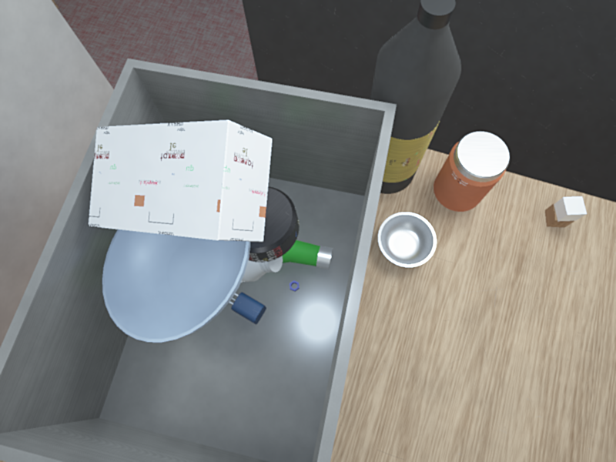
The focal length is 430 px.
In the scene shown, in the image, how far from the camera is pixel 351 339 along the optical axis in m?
0.376

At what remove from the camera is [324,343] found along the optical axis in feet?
1.922

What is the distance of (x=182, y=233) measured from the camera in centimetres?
37.0

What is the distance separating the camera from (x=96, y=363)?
1.731 ft

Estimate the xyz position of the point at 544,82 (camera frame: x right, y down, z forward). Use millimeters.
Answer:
(480, -302, 881)

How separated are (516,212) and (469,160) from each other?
6.09 inches

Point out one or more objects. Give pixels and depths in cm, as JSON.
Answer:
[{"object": "box", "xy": [182, 180], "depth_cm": 37.3}, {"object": "bowl", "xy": [406, 239], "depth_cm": 63.0}, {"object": "jar", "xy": [471, 171], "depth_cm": 54.4}, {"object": "charger", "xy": [248, 307], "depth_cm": 57.5}]

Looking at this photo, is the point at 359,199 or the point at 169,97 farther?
the point at 359,199

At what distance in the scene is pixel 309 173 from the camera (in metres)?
0.627

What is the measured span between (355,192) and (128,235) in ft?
1.065

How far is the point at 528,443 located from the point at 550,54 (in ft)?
2.238

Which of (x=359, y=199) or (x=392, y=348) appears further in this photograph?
(x=359, y=199)

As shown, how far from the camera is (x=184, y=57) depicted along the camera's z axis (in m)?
1.860

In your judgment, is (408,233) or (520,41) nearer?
(408,233)

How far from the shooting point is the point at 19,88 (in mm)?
674

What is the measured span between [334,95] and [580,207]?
0.383 metres

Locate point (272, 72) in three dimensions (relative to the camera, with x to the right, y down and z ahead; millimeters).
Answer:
(-93, -421, 1154)

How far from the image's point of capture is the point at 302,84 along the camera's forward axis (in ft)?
3.796
